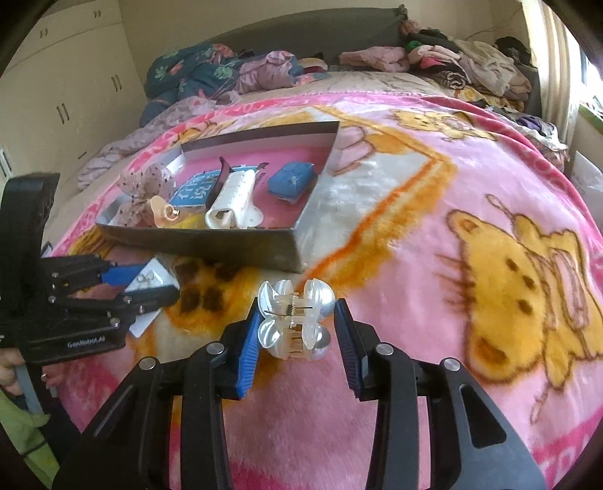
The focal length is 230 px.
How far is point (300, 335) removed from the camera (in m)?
0.104

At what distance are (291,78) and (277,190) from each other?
1.087 meters

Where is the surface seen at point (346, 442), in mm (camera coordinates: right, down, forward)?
(25, 101, 86)

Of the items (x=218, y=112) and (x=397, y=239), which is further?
(x=218, y=112)

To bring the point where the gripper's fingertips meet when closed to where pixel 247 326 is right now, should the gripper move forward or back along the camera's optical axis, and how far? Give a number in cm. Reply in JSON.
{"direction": "back", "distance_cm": 4.1}

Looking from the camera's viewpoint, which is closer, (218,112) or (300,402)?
(300,402)

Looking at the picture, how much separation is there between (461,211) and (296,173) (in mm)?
160

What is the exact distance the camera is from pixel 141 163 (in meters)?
0.495

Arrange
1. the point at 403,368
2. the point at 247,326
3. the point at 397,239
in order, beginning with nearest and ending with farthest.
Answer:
the point at 403,368 → the point at 247,326 → the point at 397,239

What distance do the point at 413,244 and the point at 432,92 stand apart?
2.754 feet

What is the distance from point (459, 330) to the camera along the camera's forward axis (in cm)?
11.1

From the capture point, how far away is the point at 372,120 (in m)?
0.378

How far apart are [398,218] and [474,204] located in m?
0.093

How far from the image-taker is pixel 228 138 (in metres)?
0.342

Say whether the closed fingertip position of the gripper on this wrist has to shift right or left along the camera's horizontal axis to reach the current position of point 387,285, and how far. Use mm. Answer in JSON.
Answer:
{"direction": "right", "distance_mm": 57}

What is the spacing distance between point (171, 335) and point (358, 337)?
0.147 m

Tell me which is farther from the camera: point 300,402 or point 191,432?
point 300,402

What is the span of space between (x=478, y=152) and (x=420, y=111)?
24.2 cm

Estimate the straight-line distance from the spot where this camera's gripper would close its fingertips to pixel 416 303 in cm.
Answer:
7.3

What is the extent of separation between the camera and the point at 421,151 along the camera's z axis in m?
0.266

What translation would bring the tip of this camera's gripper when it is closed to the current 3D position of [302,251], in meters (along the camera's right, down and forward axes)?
(0.001, -0.034, 0.032)

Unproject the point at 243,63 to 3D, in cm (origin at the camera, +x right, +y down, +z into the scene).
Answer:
(-32.7, -107.0, 100.3)

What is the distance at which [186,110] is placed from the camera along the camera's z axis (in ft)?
2.672

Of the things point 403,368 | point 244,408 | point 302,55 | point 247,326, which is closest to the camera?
point 403,368

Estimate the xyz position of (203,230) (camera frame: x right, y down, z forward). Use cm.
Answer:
(-6.9, -1.2, 15.8)

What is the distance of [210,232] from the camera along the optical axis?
0.156 meters

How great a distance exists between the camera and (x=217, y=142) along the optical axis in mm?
352
